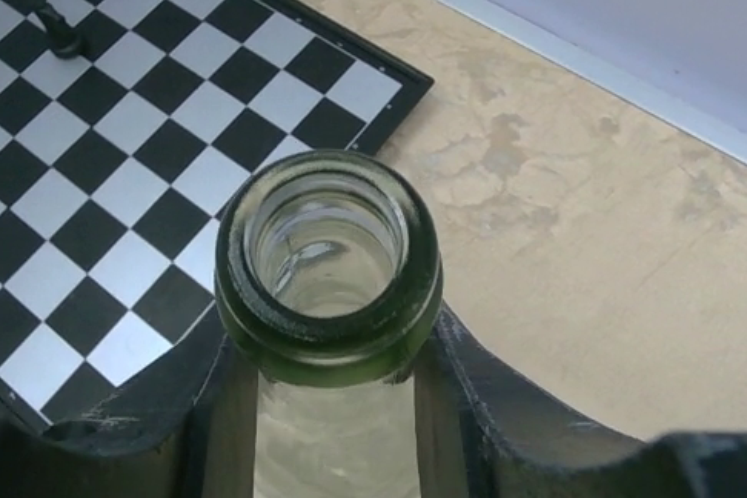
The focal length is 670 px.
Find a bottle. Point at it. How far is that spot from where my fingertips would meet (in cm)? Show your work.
Where the fingertips would meet: at (336, 343), depth ≈ 14.8 cm
Bottle: at (329, 252), depth ≈ 12.3 cm
Forward = object depth - fingertip depth = 12.3 - 14.8 = -2.5 cm
Right of the fingertips ≈ -0.1 cm
Down from the fingertips ≈ -2.1 cm
Distance = sqrt(forward^2 + right^2 + down^2) = sqrt((-2.5)^2 + (-0.1)^2 + (-2.1)^2) = 3.3 cm
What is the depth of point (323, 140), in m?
0.42
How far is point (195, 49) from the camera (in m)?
0.45
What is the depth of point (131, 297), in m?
0.38
